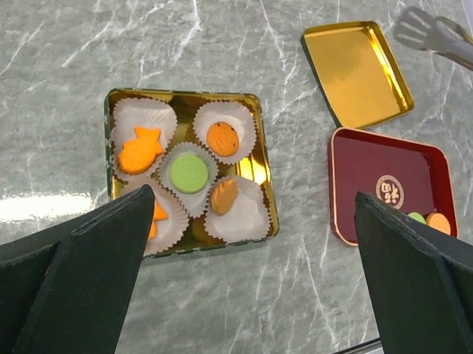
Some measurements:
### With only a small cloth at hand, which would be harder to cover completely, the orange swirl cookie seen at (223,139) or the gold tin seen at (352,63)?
the gold tin

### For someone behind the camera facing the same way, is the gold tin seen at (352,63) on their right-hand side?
yes

